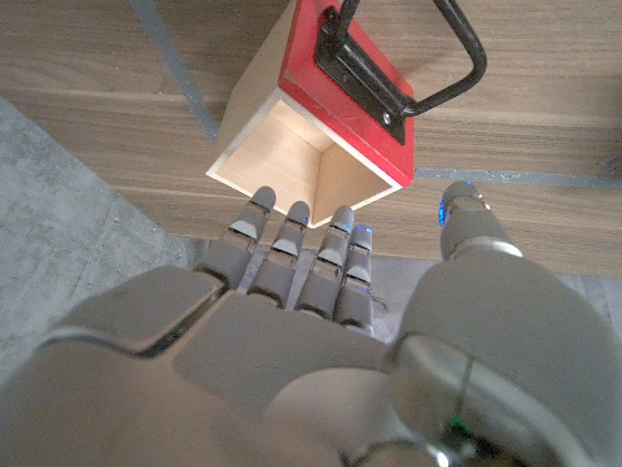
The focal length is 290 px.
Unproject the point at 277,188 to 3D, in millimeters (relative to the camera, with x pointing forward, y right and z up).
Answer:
(273, -30, 38)

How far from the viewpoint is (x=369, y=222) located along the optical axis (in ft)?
1.467

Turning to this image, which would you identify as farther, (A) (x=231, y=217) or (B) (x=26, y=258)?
(A) (x=231, y=217)

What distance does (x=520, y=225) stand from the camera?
1.287 feet

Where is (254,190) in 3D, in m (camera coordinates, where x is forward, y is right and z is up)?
(0.256, -0.048, 0.035)

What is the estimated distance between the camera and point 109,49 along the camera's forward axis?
25.9 centimetres

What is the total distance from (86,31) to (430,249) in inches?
19.71

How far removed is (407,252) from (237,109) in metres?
0.400

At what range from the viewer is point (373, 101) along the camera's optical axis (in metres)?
0.192

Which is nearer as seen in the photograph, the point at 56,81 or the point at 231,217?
the point at 56,81

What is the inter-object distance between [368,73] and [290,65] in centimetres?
5.8

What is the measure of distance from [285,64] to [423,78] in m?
0.134

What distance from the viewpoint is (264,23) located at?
0.716 ft

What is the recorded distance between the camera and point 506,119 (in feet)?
0.826

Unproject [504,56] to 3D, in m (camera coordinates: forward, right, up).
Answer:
(0.207, 0.143, 0.120)

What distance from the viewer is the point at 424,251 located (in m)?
0.509

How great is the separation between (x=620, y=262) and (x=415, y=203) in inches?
14.94

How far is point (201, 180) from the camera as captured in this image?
417mm

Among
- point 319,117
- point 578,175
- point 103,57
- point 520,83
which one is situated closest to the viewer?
point 319,117

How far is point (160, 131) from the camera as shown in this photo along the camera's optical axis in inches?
13.37

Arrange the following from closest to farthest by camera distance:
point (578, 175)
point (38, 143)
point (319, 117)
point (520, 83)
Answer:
point (319, 117) → point (520, 83) → point (578, 175) → point (38, 143)

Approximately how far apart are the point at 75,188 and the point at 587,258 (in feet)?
2.576

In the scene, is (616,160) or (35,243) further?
(35,243)
